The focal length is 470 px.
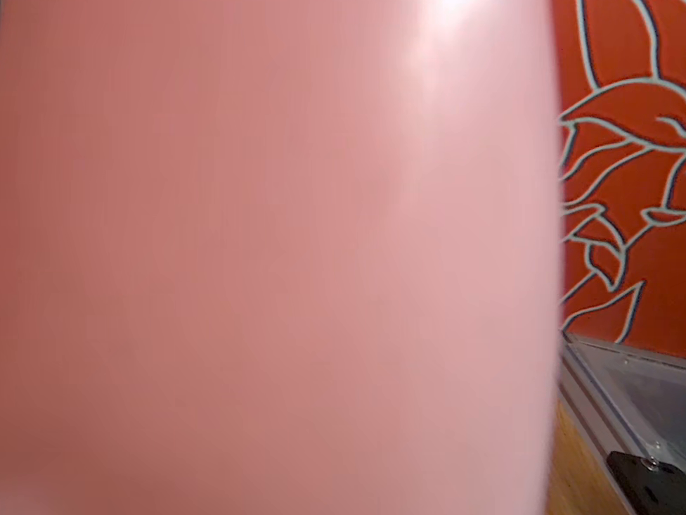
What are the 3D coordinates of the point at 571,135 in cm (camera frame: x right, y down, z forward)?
(25.8, -13.6, 61.0)

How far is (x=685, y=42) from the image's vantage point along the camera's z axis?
570 millimetres

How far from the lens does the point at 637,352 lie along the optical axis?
73.1cm

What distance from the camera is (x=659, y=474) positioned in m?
0.506

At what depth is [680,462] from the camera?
1.802 feet

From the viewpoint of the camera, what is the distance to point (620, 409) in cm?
59.9

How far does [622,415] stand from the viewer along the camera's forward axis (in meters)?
0.593

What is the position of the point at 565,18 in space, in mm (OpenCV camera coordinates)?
(231, -242, 552)

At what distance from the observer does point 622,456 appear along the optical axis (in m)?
0.518

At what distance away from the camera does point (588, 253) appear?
679mm

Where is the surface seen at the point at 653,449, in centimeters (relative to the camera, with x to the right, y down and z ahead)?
(30.0, 17.7, 55.5)

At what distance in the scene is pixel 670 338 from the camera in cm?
73.9
